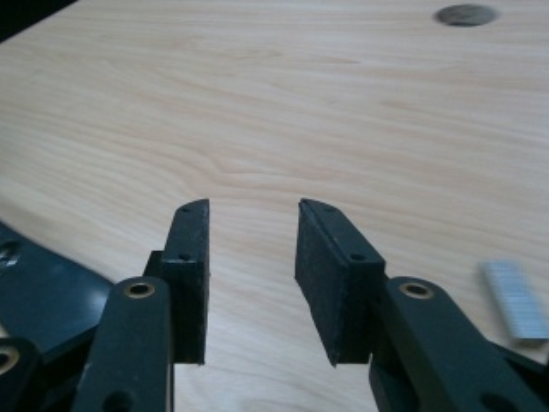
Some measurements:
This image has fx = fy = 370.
Question: How long is the silver staple strip at [518, 306] please?
Answer: About 0.034 meters

Question: Distance of the silver staple strip at [518, 306] from the lens?
Answer: About 0.147 meters

